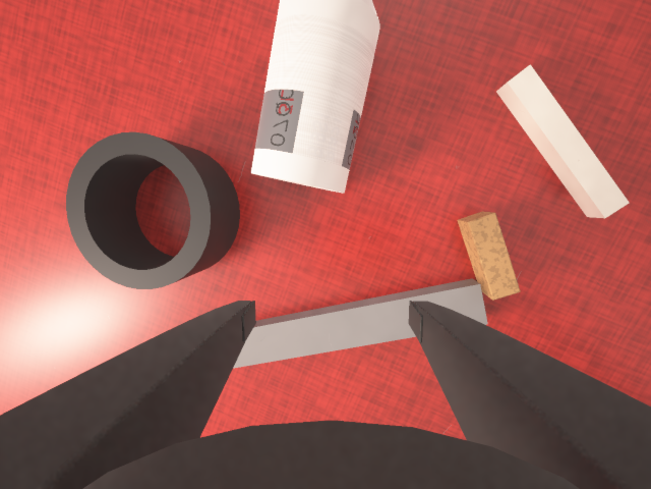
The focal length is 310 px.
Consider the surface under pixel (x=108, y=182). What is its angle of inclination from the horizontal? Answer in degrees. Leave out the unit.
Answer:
90
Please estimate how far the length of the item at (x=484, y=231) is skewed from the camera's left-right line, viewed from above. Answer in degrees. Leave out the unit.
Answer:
70
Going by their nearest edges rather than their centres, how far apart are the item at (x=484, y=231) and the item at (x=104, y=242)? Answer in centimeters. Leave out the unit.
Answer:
16.5
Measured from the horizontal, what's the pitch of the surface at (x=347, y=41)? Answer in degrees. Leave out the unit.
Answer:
34
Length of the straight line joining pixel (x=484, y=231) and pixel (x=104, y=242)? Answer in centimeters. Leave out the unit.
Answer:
25.9
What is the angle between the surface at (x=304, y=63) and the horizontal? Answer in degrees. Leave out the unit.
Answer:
4
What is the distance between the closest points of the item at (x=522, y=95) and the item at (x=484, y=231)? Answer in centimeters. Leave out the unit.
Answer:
5.3
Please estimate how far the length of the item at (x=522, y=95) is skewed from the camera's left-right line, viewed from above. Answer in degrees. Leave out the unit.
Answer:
52
